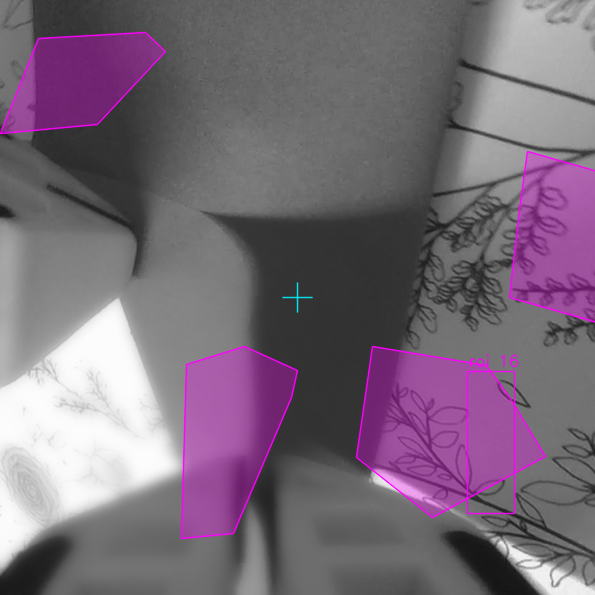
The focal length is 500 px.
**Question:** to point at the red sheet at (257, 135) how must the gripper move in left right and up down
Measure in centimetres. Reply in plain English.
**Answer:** Approximately 0 cm to the right and 6 cm up.

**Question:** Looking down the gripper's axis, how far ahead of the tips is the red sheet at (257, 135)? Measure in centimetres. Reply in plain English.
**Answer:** Around 2 cm forward.

